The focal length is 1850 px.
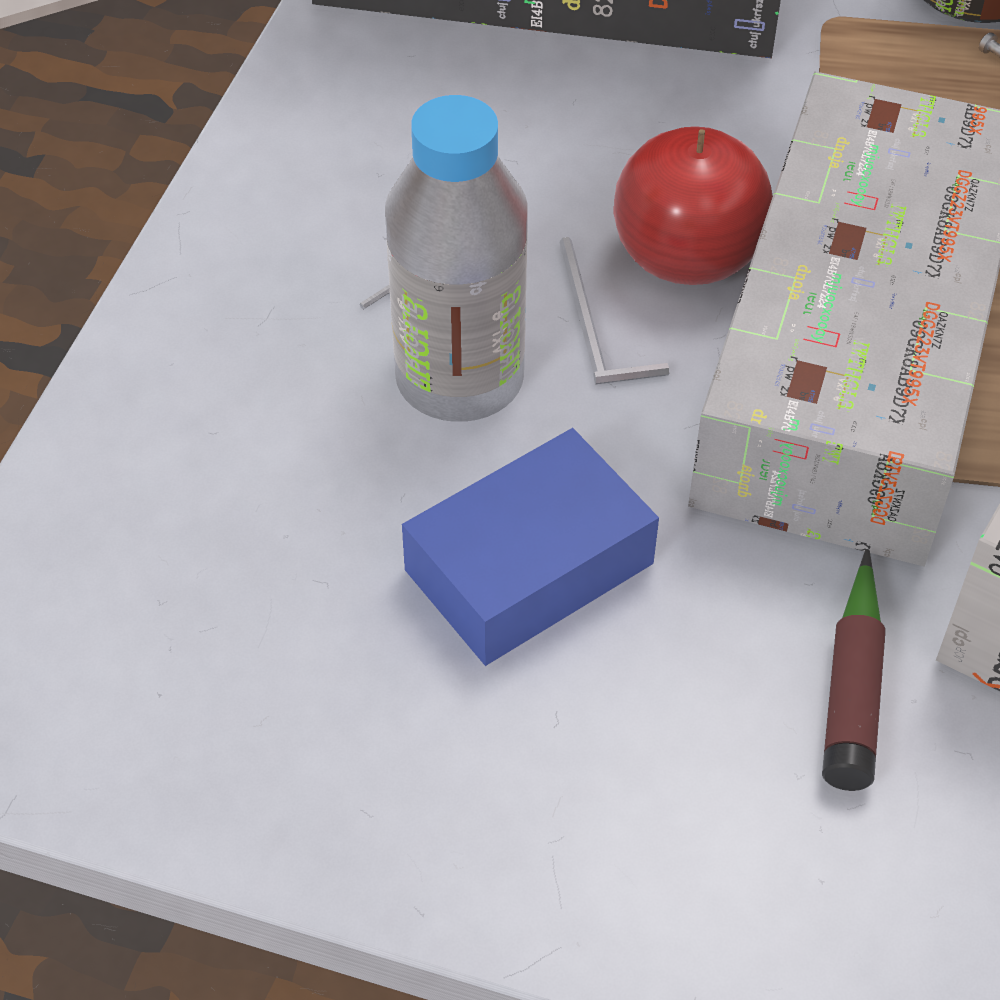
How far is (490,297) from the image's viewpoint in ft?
2.214

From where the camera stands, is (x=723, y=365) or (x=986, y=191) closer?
(x=723, y=365)

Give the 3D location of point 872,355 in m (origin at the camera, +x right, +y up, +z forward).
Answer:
(0.135, 0.052, 0.670)

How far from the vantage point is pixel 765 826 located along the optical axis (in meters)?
0.621

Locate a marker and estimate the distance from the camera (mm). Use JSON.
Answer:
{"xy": [855, 687], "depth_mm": 634}

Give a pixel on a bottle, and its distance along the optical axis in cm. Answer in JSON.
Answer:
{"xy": [457, 265], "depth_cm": 65.7}

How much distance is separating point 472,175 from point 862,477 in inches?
6.82

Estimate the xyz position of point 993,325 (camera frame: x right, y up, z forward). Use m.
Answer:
(0.201, 0.071, 0.756)

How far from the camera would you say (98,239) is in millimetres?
2025

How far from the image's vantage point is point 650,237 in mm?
737

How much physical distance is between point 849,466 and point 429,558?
0.497 feet

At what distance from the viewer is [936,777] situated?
0.633 m

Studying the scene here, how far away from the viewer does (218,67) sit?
2198 mm

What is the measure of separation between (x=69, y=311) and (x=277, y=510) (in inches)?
52.34

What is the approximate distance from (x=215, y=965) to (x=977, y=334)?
40.86 inches

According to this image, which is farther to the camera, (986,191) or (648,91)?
(648,91)

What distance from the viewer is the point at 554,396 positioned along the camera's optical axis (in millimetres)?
735

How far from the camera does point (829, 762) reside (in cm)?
62.0

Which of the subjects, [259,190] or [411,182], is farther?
[259,190]
